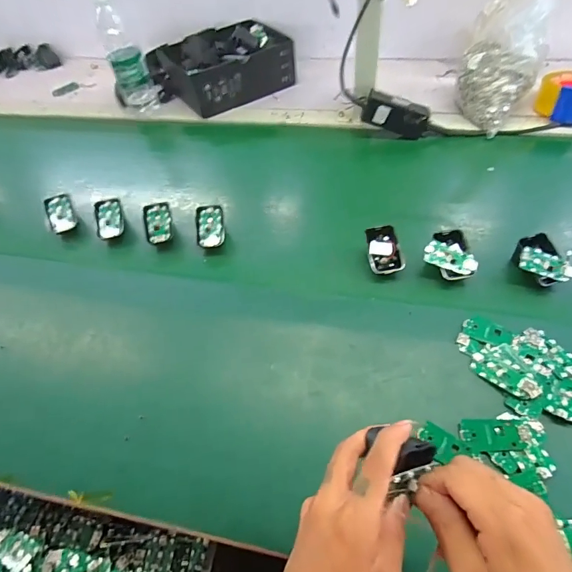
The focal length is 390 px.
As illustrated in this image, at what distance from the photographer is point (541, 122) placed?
718mm

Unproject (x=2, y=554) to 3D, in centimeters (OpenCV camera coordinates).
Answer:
(-33.9, 32.2, 47.2)

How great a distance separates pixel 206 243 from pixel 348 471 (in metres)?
0.414

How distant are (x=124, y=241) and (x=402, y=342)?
18.21 inches

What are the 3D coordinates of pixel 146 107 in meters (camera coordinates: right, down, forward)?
(-0.307, -0.394, 0.868)

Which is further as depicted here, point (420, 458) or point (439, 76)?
point (439, 76)

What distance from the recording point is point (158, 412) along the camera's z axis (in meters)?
0.473

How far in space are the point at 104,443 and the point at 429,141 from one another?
73.3 centimetres

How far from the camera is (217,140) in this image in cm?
85.6

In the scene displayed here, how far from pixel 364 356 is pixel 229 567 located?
301 mm

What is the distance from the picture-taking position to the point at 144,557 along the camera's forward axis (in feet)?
1.535

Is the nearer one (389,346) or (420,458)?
(420,458)

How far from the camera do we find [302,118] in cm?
81.0

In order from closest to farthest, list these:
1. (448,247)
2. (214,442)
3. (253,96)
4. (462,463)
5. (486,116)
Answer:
(462,463) → (214,442) → (448,247) → (486,116) → (253,96)

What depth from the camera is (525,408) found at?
42.1cm

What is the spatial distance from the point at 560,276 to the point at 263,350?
0.387 metres

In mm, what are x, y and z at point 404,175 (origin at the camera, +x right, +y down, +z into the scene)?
(242, -225, 803)

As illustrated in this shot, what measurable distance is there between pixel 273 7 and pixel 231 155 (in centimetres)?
42.2

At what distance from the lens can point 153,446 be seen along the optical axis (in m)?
0.452

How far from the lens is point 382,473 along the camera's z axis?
0.253m

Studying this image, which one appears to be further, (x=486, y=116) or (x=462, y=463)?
(x=486, y=116)

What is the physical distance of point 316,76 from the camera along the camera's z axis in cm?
87.7

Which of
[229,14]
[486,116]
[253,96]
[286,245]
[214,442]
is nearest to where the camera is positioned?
[214,442]
